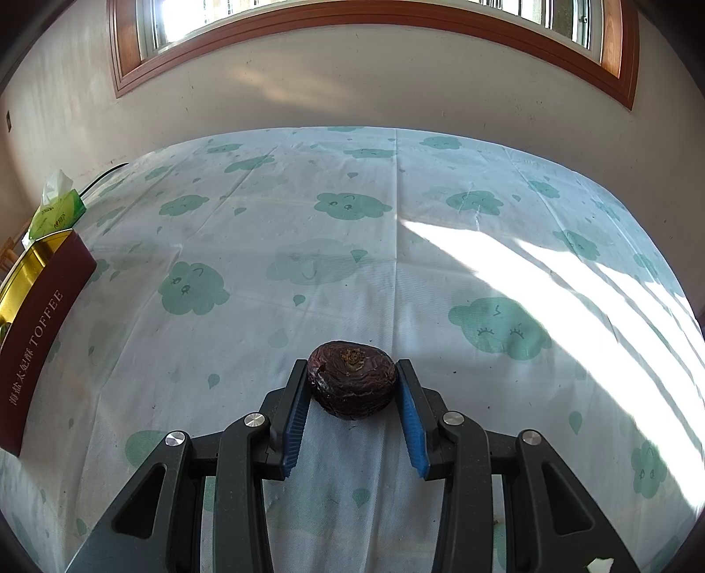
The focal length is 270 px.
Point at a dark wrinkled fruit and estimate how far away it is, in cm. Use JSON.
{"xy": [351, 385], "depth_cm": 9.9}
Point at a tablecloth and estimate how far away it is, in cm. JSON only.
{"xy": [353, 247], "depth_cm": 18.7}
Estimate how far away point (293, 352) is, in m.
0.136
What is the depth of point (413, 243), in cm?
18.8
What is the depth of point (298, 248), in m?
0.187
